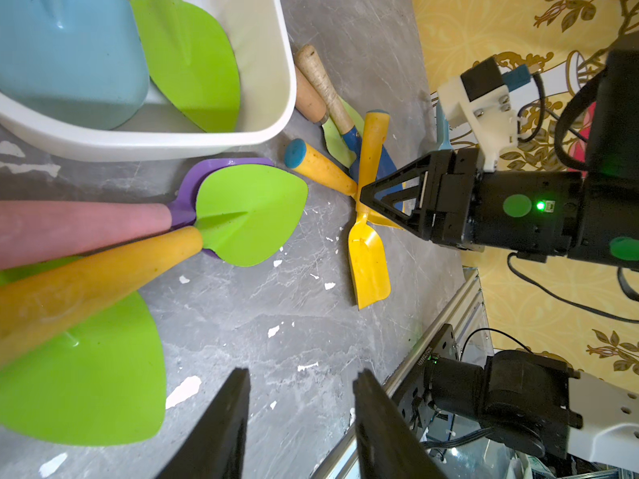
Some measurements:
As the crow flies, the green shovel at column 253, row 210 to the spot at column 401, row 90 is 36.7 centimetres.
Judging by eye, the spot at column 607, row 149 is 16.5 centimetres from the camera.
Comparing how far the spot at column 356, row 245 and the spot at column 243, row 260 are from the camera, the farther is the spot at column 356, row 245.
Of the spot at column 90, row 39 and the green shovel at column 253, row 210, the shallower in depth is the spot at column 90, row 39.
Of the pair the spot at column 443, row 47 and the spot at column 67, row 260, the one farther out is the spot at column 443, row 47.
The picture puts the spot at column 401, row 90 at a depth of 45.0 centimetres.
